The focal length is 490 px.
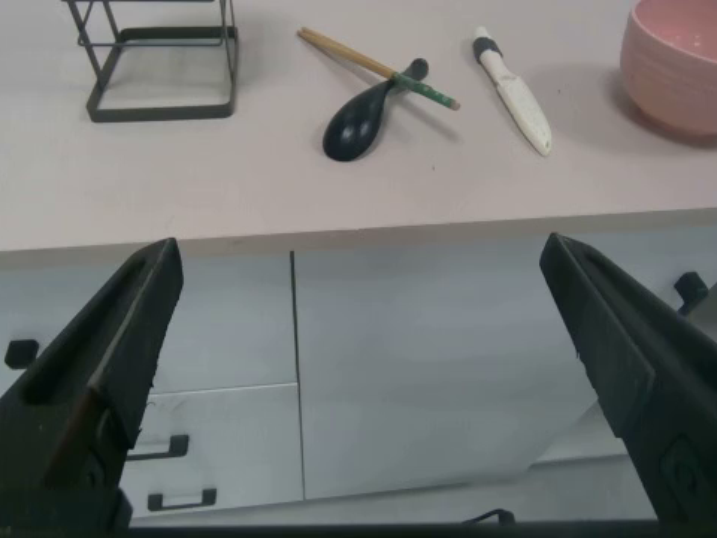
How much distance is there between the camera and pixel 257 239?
309 millimetres

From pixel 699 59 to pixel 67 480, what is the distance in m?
0.43

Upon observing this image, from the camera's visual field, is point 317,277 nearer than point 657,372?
No

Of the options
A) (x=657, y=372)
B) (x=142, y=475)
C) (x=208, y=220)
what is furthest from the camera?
(x=142, y=475)

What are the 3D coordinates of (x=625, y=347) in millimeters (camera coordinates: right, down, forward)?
(49, 15, 93)

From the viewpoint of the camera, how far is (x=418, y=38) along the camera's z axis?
51.5 centimetres

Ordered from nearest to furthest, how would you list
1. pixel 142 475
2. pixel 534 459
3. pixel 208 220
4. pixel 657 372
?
pixel 657 372 → pixel 208 220 → pixel 142 475 → pixel 534 459

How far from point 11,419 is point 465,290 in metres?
0.37

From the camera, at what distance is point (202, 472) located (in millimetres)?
683

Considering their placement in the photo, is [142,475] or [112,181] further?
[142,475]

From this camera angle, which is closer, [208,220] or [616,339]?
[616,339]

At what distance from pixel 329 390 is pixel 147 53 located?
1.261ft

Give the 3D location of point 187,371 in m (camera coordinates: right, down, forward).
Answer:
(-0.161, 0.096, 0.445)

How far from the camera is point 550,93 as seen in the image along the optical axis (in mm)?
456

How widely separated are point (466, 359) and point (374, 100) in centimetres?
28.6

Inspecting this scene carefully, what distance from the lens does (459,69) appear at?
0.47 meters

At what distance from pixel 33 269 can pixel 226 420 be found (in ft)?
1.01

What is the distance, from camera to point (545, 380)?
0.60m

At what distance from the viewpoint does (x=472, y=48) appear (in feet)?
1.63

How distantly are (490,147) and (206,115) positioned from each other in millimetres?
227

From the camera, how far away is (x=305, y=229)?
313 millimetres

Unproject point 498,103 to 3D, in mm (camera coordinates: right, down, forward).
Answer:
(121, -145, 436)

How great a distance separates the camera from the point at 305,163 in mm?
359
